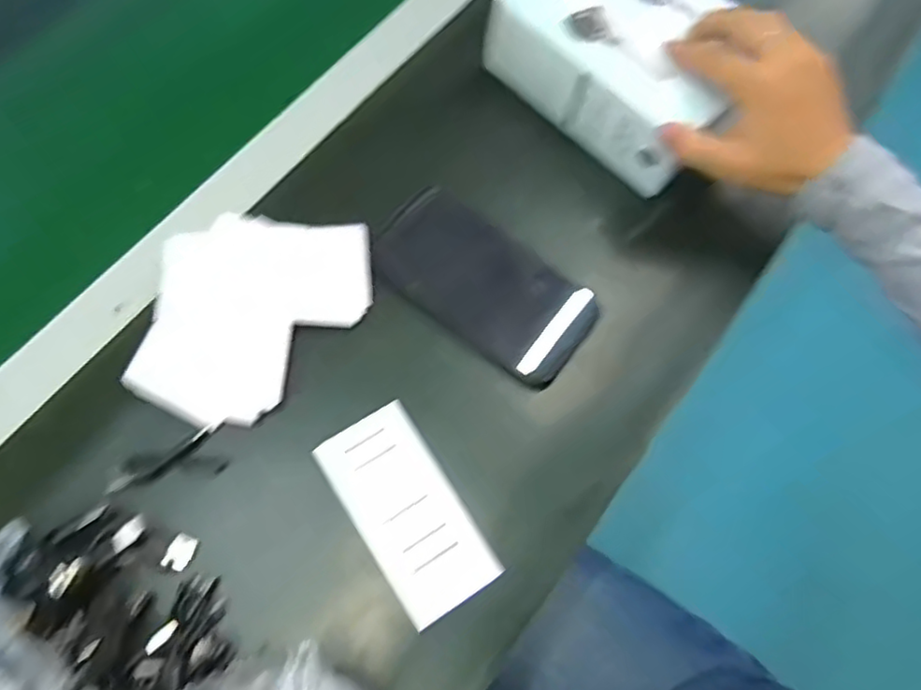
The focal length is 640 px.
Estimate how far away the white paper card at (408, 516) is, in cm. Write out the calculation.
Opposite edges: (352, 425), (462, 603)
Real span: about 12.3 cm
Span in the image = sqrt((462 - 352)^2 + (603 - 425)^2) = 209 px
Distance from the camera = focal length * real span / span in the image = 640 * 12.3 / 209 = 37.7 cm
